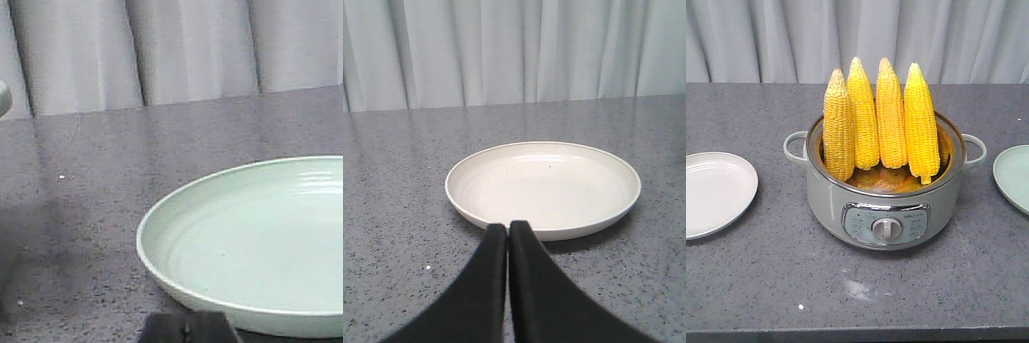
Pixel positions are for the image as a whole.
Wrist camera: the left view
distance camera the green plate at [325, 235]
approx. 0.420 meters
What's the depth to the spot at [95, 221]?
approx. 0.500 meters
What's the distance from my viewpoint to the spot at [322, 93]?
approx. 0.756 meters
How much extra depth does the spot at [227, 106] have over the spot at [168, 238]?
approx. 0.331 meters
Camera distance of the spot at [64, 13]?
approx. 0.767 meters
